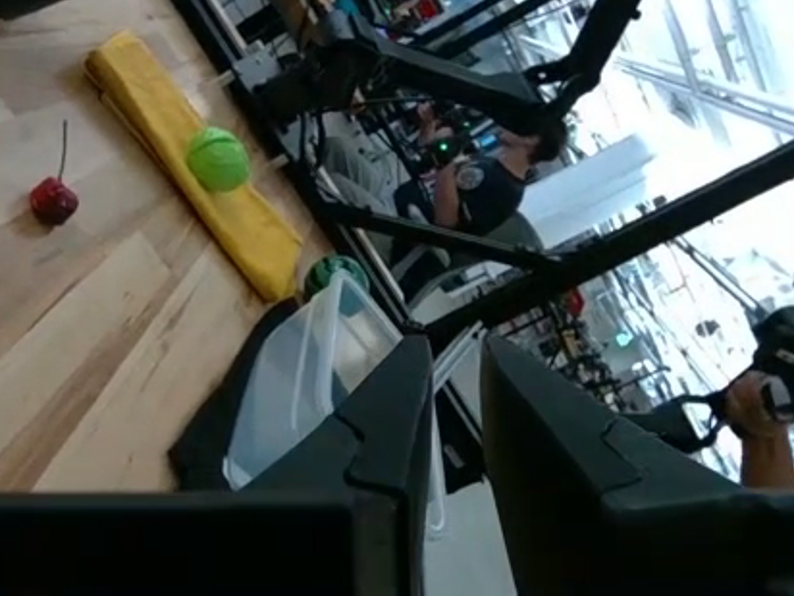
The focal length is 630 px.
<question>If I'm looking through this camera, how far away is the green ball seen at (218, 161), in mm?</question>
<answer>Depth: 492 mm.</answer>
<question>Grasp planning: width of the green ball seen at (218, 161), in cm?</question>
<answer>I'd say 4.5 cm.</answer>
